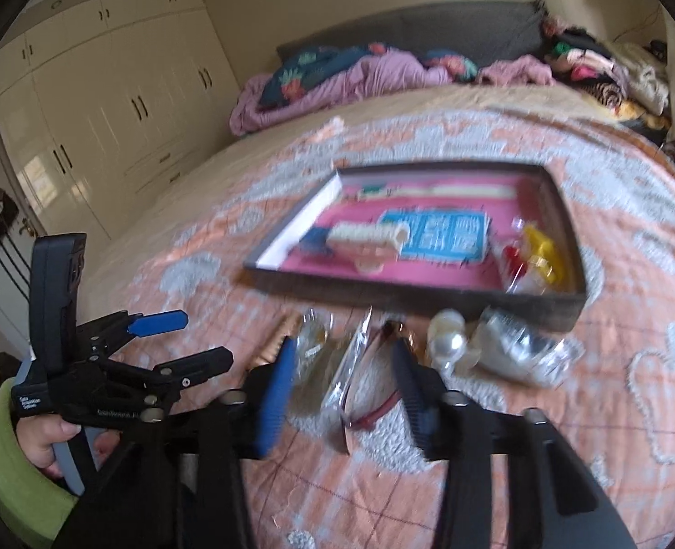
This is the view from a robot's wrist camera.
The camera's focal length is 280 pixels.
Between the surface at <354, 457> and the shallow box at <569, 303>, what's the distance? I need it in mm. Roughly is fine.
approximately 171 mm
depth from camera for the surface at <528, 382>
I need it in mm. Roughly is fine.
approximately 140 mm
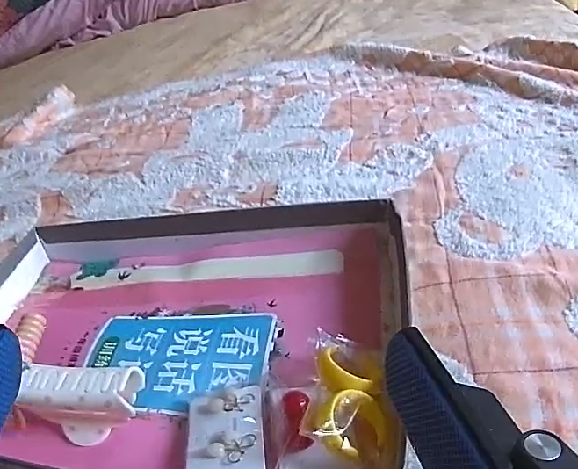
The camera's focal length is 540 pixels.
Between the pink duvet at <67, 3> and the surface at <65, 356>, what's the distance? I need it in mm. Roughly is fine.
approximately 1370 mm
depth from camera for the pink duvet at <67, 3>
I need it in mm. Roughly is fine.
approximately 1375 mm
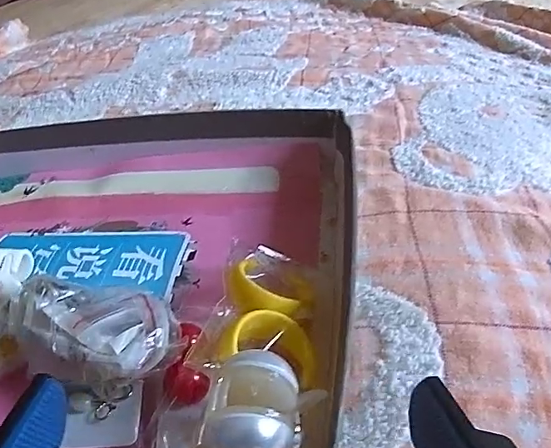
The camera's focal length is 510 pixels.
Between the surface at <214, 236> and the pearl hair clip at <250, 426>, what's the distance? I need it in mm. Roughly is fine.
approximately 151 mm
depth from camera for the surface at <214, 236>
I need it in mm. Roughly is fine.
approximately 265 mm
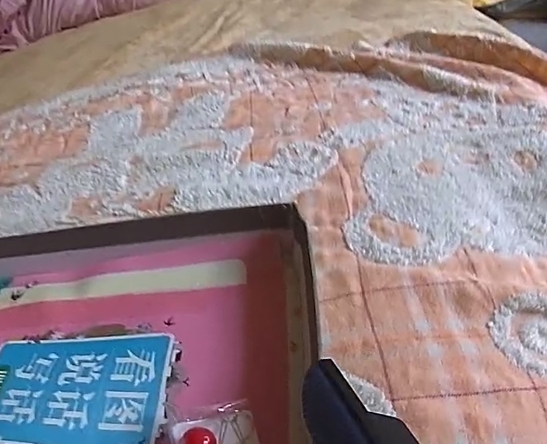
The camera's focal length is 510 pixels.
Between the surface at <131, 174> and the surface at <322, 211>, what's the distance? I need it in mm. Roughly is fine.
approximately 201 mm
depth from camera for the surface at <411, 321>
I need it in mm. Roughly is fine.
approximately 281 mm
